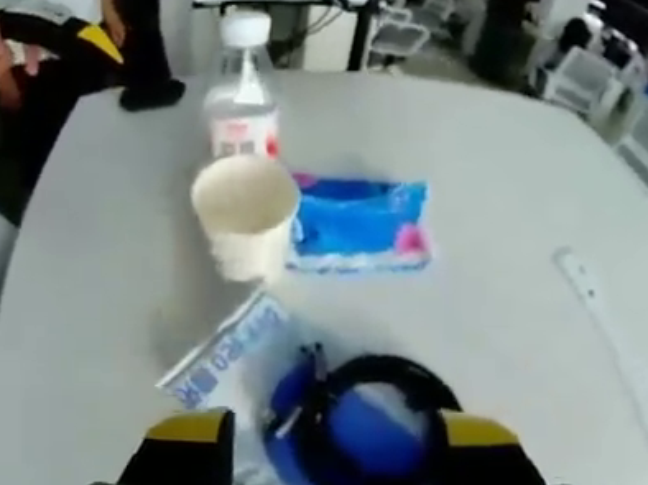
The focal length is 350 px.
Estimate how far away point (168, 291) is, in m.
0.24
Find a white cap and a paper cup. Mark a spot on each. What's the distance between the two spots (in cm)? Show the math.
White cap: pixel (242, 28), depth: about 16.9 cm
Paper cup: pixel (242, 196), depth: about 23.2 cm
Difference in the image plane: about 9.4 cm
Depth difference = 23.2 - 16.9 = 6.3 cm
Straight-line distance = sqrt(difference in the image plane^2 + depth difference^2) = sqrt(9.4^2 + 6.3^2) = 11.3 cm
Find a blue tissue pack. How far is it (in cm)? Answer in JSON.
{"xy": [356, 226], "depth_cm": 29.4}
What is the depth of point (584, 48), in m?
1.70
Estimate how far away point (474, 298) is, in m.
0.29
